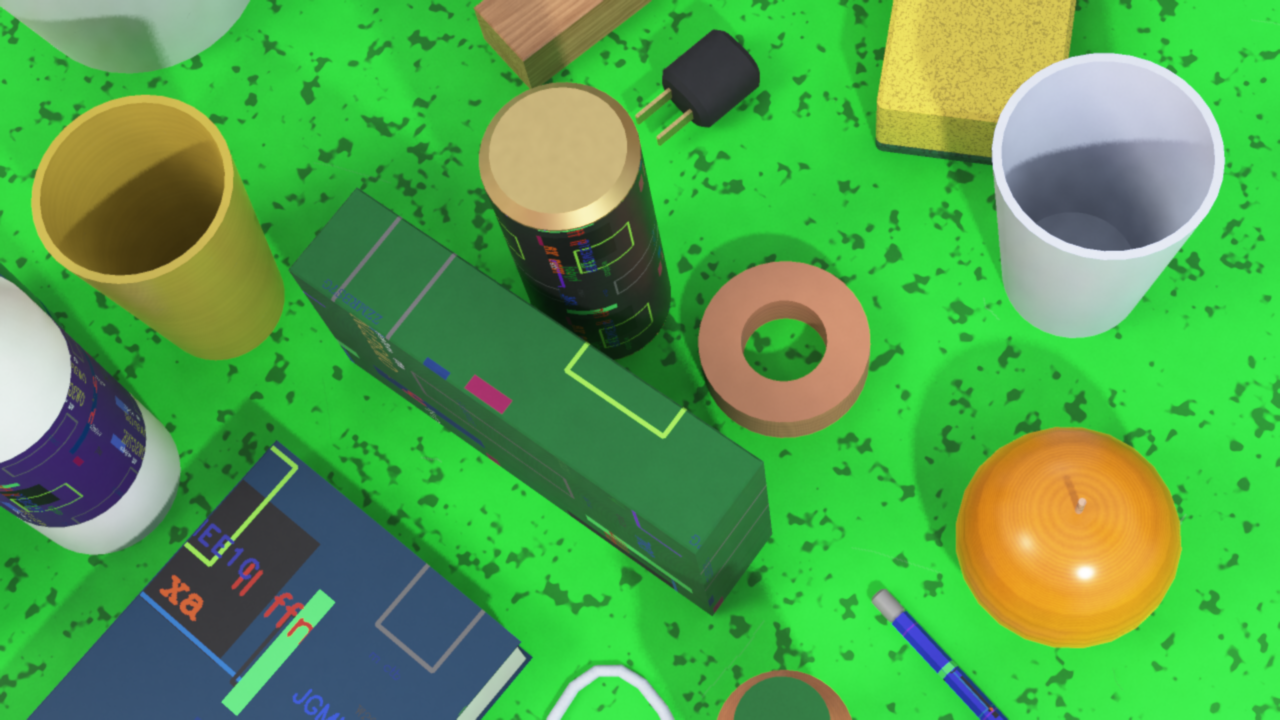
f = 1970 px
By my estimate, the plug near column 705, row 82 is seventy-six centimetres from the camera.
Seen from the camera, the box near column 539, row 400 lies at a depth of sixty-five centimetres.
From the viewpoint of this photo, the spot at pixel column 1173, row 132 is sixty-seven centimetres away.
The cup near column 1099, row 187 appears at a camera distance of seventy-three centimetres.
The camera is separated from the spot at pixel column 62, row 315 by seventy-eight centimetres.
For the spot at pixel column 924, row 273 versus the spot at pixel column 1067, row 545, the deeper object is the spot at pixel column 924, row 273.
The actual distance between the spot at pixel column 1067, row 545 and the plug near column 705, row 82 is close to twenty-four centimetres.
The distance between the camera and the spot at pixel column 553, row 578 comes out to seventy-three centimetres.
